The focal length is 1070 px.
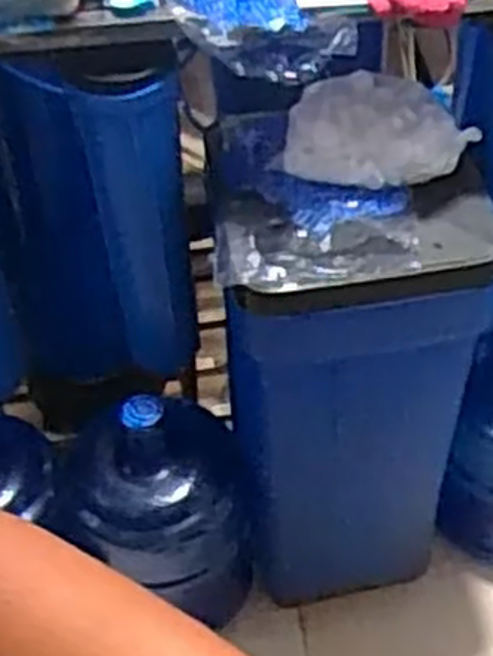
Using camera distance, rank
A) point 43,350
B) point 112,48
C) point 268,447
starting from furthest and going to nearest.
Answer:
point 43,350
point 268,447
point 112,48

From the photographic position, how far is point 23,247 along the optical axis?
152.0 cm

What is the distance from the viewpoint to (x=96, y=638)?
0.446 meters

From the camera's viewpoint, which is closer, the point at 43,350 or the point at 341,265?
the point at 341,265

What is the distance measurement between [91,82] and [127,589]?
0.727 m

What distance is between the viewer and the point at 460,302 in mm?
1209

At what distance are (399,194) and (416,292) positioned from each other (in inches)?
4.77

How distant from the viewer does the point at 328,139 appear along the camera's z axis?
120.9 cm

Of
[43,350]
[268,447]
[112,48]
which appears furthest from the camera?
[43,350]

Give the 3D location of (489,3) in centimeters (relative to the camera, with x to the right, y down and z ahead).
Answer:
(25.7, -34.5, 111.4)

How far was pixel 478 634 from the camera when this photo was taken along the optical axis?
1683mm

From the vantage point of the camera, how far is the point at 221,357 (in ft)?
6.465

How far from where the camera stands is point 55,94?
131.5 cm

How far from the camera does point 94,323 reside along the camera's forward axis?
1.600m

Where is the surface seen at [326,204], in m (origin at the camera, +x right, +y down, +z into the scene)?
(0.092, -0.141, 1.217)

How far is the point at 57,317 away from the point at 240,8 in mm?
671

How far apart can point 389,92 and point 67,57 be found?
400 mm

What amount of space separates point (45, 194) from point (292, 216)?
403 millimetres

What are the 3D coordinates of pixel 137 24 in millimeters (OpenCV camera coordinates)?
(-107, -304, 1083)

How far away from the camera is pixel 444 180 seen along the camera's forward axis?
1252 mm

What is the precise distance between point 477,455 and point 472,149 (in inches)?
20.26

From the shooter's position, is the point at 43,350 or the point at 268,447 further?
the point at 43,350
